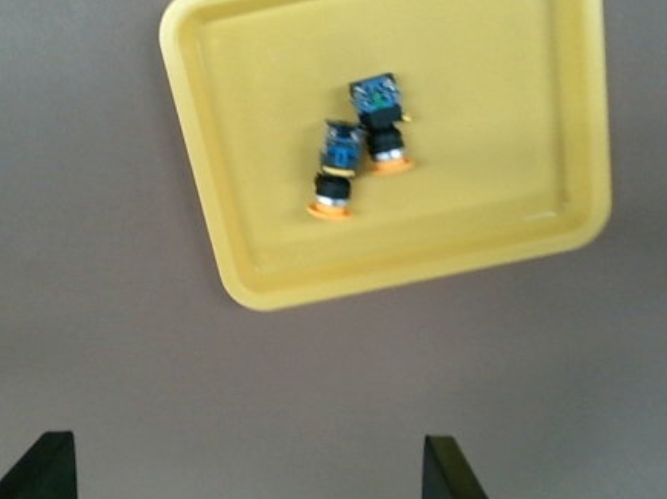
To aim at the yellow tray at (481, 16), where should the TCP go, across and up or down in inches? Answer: Go 6.4 inches right and 7.8 inches up.
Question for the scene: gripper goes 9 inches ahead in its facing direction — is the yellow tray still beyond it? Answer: yes
